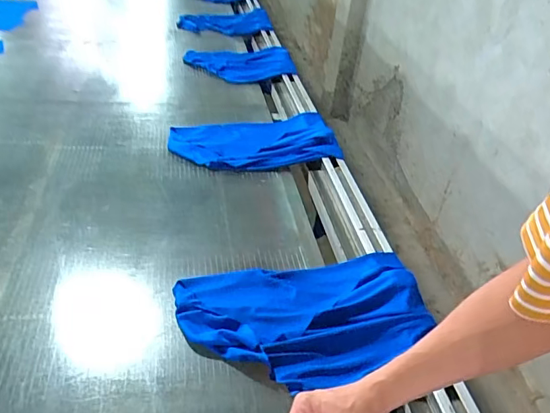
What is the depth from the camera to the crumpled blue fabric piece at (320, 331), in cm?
75.0
